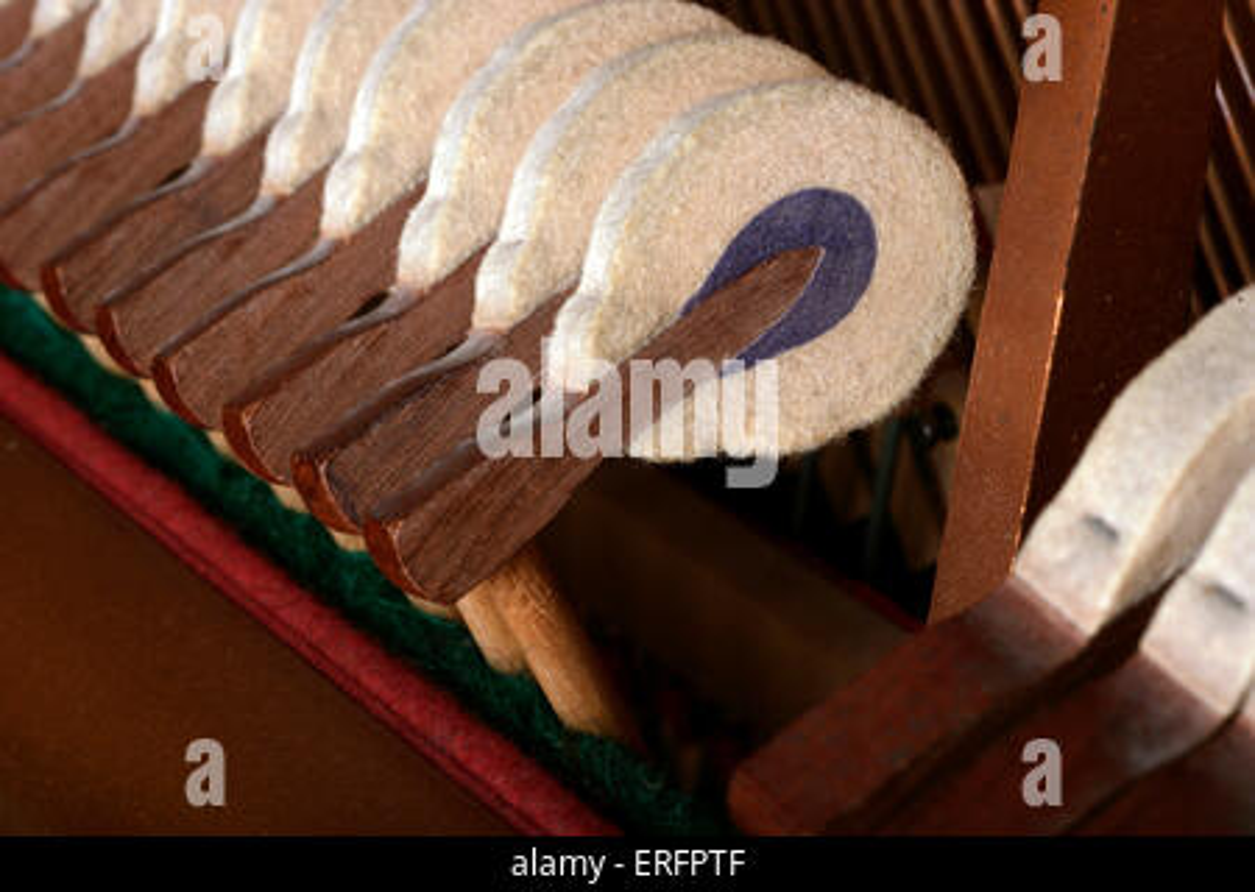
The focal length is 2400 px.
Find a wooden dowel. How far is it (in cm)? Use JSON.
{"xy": [559, 650], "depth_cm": 32.8}
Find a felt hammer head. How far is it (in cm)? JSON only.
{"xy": [754, 218], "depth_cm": 27.2}
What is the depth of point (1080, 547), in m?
0.236
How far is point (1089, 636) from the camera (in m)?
0.234
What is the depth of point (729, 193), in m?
0.268
